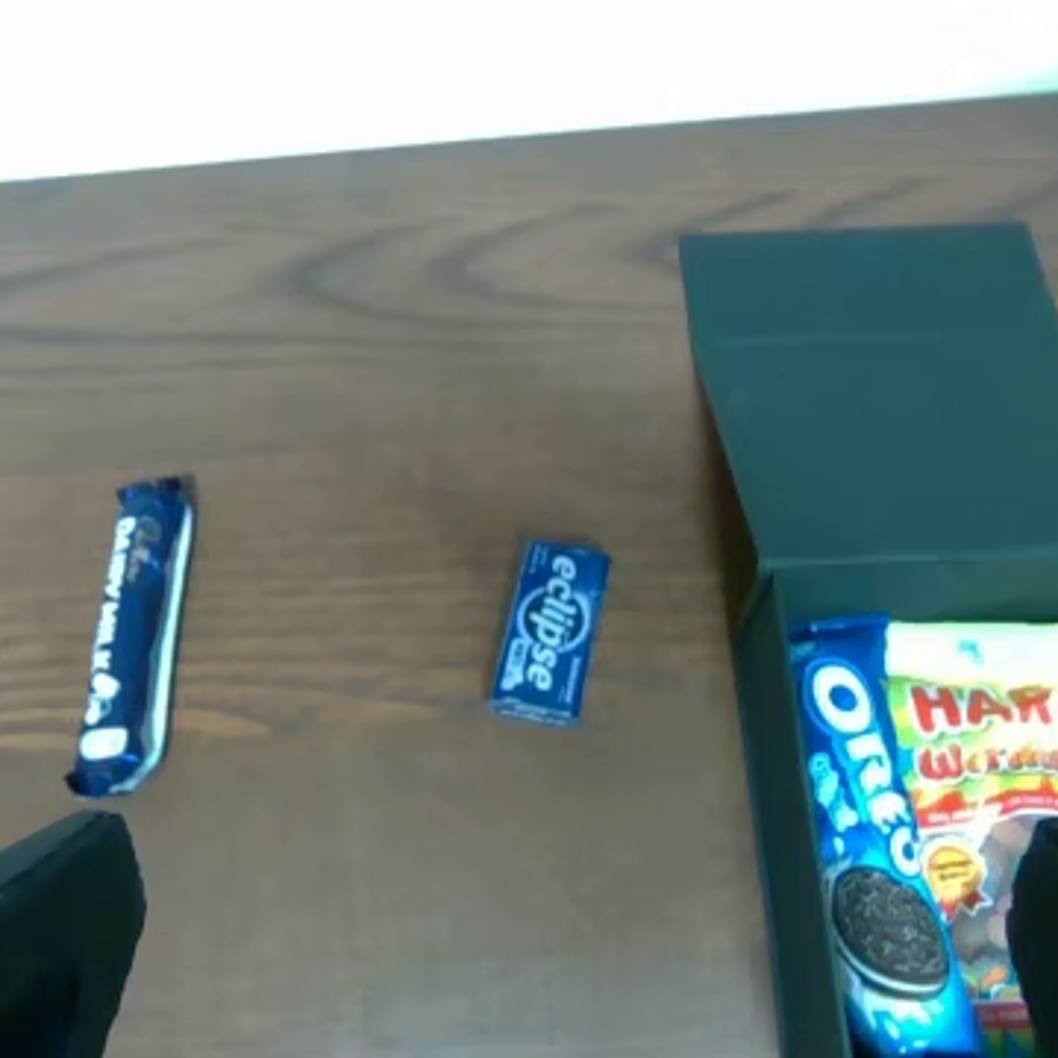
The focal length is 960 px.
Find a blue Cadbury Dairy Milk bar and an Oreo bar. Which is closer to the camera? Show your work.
Blue Cadbury Dairy Milk bar: at (139, 615), depth ≈ 41.5 cm
Oreo bar: at (897, 968), depth ≈ 32.3 cm
Comparison: 32.3 < 41.5
Closer to the camera: Oreo bar
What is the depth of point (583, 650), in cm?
40.8
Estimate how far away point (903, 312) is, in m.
0.51
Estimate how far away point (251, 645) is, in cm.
43.5
